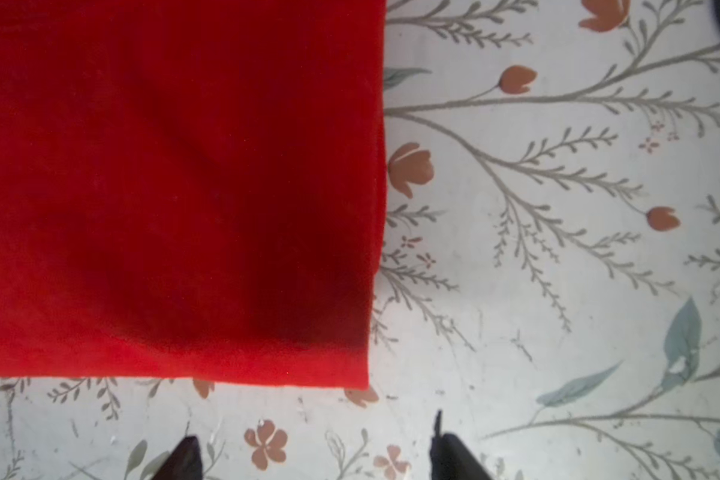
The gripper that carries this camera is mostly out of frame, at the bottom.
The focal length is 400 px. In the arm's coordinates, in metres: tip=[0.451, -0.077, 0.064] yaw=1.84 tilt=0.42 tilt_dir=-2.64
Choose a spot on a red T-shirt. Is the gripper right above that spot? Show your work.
Red T-shirt: pixel (62, 129)
Where the gripper would land: (325, 383)
Offset right in the image ≈ -0.084 m
Offset up in the image ≈ 0.078 m
Image right, in the arm's axes = (cos(yaw), sin(yaw)) = (cos(1.84), sin(1.84)) = (-0.266, 0.964)
Image up, in the arm's axes = (-sin(yaw), cos(yaw)) = (-0.964, -0.266)
Move = offset right · image right + offset up · image up = -0.084 · (-0.266, 0.964) + 0.078 · (-0.964, -0.266) = (-0.053, -0.102) m
New position = tip + move = (0.451, -0.077) + (-0.053, -0.102) = (0.398, -0.179) m
Distance to move = √((-0.053)² + (-0.102)²) = 0.115 m
Lined up (within 0.02 m)? 0.115 ≥ 0.02, so no
